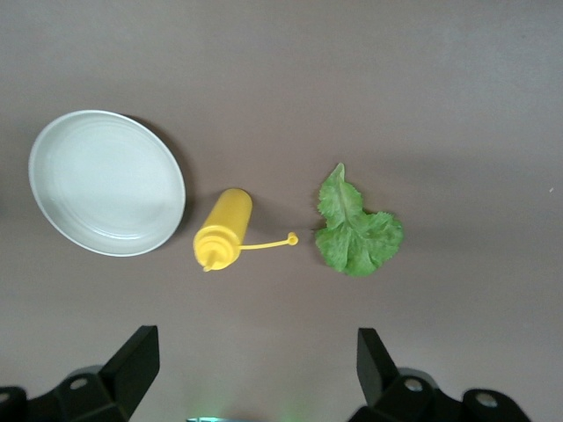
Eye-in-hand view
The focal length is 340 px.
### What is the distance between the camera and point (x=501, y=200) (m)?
approximately 0.473 m

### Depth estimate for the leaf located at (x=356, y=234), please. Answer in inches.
approximately 18.7 in

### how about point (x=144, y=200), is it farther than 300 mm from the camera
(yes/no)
yes

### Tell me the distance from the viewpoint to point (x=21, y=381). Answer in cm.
approximately 59.3 cm

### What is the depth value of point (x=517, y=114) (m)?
approximately 0.431 m

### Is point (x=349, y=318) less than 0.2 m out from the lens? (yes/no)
no

